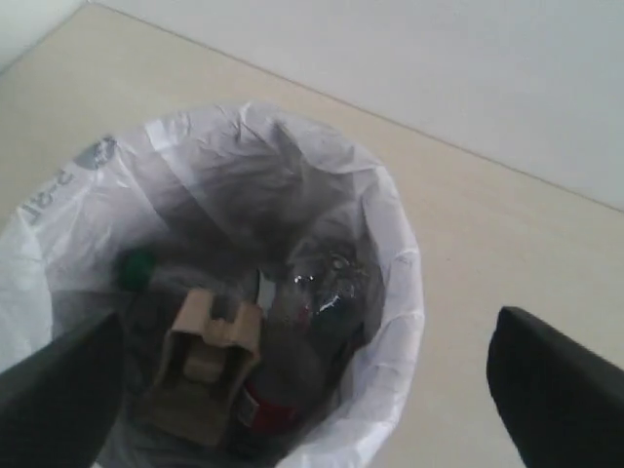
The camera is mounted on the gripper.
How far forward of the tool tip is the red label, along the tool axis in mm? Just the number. 177
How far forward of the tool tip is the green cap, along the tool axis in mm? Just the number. 241
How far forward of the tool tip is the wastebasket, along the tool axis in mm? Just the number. 110
